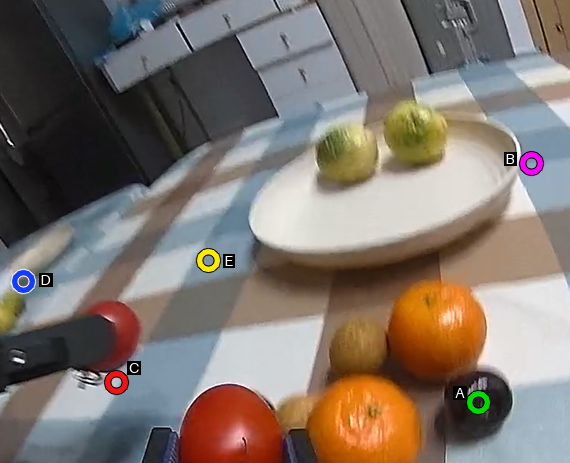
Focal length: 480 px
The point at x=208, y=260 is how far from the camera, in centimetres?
Close to 37.6 centimeters.
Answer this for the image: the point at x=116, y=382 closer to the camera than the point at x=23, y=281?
yes
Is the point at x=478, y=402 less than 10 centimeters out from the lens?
no
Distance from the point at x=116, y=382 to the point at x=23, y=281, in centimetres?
About 75.1 centimeters, straight-line.
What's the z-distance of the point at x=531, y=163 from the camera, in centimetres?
Roughly 31.1 centimeters from the viewpoint.
